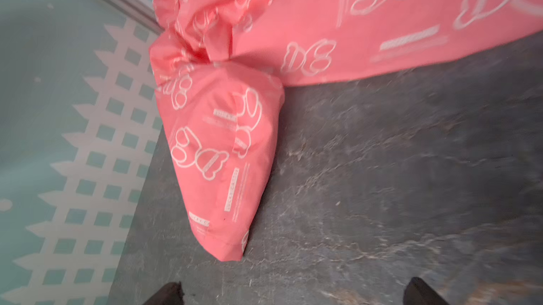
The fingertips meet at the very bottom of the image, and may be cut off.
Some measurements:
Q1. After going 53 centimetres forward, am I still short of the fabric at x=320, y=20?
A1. no

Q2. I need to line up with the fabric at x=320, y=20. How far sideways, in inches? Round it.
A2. My estimate is 1 inch to the right.

